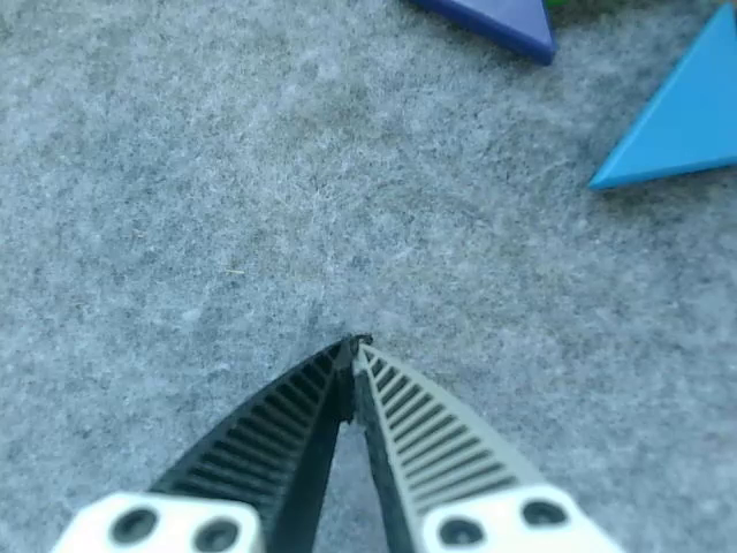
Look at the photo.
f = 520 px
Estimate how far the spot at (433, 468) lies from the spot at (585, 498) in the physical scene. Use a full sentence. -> The spot at (585, 498) and the spot at (433, 468) sit about 5.8 cm from each other.
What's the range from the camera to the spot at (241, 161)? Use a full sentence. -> The z-distance from the camera to the spot at (241, 161) is 15.0 cm.
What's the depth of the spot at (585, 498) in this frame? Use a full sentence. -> Relative to the camera, the spot at (585, 498) sits at a depth of 12.2 cm.
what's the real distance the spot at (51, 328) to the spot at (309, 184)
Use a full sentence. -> The real-world distance between the spot at (51, 328) and the spot at (309, 184) is approximately 9.2 cm.
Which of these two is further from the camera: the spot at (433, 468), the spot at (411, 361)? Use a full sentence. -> Between the spot at (433, 468) and the spot at (411, 361), the more distant from the lens is the spot at (411, 361).
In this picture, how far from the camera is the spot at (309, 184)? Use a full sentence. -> The spot at (309, 184) appears at a camera distance of 14.4 cm.
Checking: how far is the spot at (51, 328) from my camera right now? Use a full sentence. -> In camera coordinates, the spot at (51, 328) has a depth of 16.0 cm.
